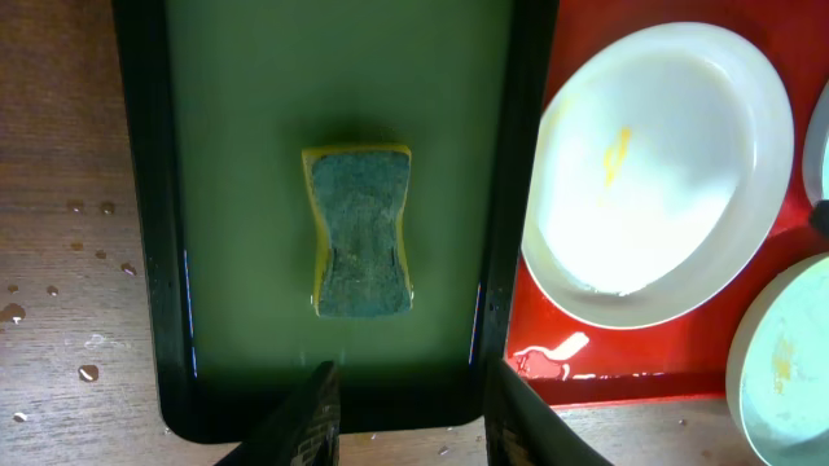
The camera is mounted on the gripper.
If a person carried the sponge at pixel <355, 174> to the tray at pixel <586, 364>, would they be moving it farther from the camera or closer to the camera? farther
which way does the sponge need to move to get to the tray at pixel <586, 364>? left or right? right
which way does the tray at pixel <586, 364> move in the image to get to the sponge, up or down? up
